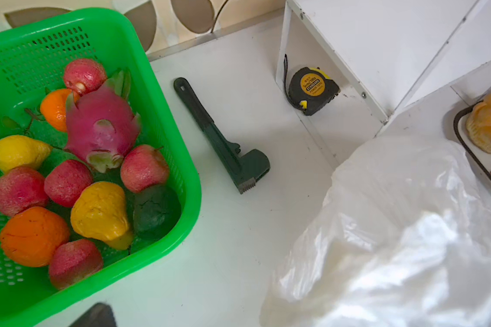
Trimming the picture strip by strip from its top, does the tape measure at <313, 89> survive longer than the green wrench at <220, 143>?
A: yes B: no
B
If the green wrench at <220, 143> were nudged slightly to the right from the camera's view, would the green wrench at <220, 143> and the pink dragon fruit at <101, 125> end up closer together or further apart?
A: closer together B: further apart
B
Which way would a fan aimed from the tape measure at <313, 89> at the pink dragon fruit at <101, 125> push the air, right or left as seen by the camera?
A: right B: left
B
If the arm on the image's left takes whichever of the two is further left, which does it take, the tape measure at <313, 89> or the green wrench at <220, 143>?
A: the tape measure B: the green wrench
B
